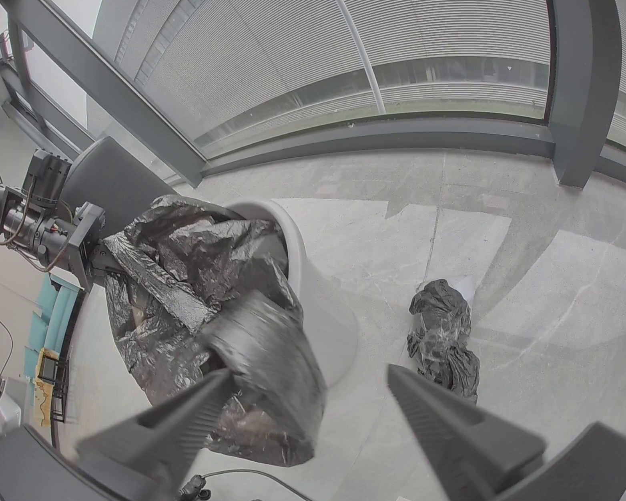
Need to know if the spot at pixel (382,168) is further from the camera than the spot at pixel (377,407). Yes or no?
yes
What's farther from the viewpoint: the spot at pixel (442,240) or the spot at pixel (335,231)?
spot at pixel (335,231)
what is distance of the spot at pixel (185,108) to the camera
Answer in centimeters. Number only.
70.5
